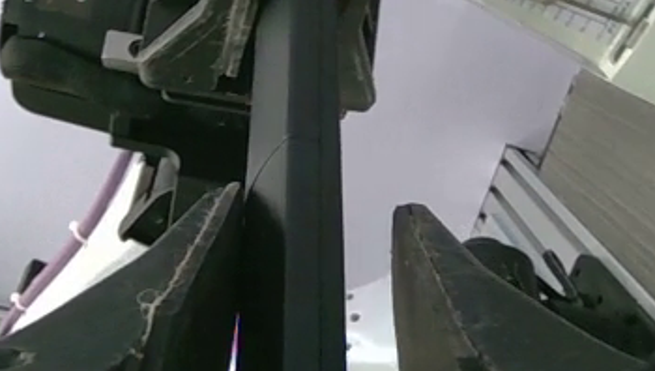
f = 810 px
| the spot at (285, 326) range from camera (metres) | 0.106 |
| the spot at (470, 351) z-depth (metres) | 0.079 |
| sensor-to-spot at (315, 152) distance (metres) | 0.123 |
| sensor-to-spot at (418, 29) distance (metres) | 0.738 |
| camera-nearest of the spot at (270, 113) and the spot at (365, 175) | spot at (270, 113) |
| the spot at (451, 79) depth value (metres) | 0.762 |
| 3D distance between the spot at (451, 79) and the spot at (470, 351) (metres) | 0.700 |
